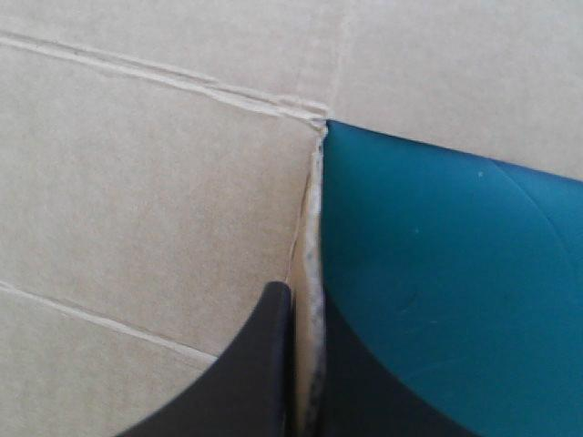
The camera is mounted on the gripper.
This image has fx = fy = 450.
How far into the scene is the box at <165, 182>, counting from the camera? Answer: 15 centimetres
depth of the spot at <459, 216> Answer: 13 centimetres
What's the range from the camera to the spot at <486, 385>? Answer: 15 centimetres
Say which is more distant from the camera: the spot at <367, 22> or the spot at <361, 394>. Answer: the spot at <367, 22>
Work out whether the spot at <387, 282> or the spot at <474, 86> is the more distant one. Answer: the spot at <387, 282>
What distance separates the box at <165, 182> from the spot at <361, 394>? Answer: 10 centimetres
